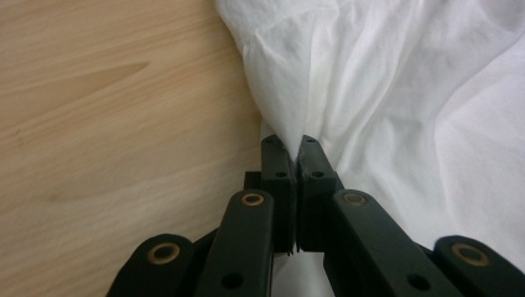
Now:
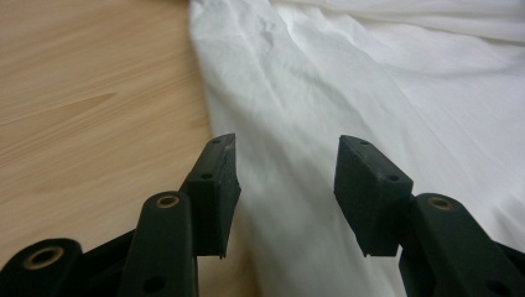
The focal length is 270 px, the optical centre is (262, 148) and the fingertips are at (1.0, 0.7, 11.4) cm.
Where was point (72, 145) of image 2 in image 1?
[93, 134]
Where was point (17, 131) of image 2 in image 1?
[18, 108]
